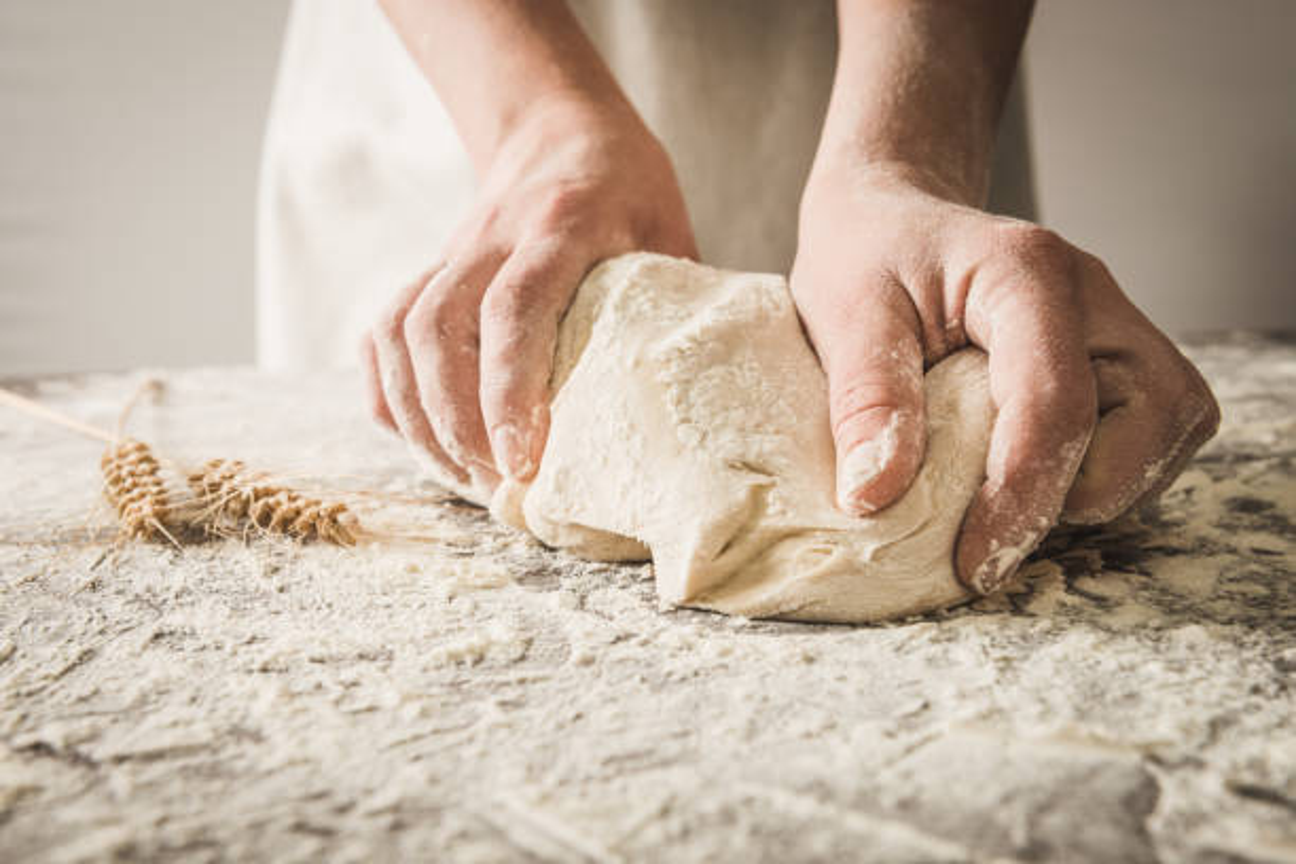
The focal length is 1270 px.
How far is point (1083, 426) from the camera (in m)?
0.331
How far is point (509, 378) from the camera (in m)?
0.388
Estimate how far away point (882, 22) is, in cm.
45.8
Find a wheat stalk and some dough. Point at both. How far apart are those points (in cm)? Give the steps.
Wheat stalk: pixel (265, 507), depth ≈ 41.0 cm
Dough: pixel (735, 454), depth ≈ 34.9 cm
Difference across the image ≈ 14.9 cm
Depth difference = 41.0 − 34.9 = 6.1 cm
Distance = √(difference across the image² + depth difference²) = √(14.9² + 6.1²) = 16.1 cm
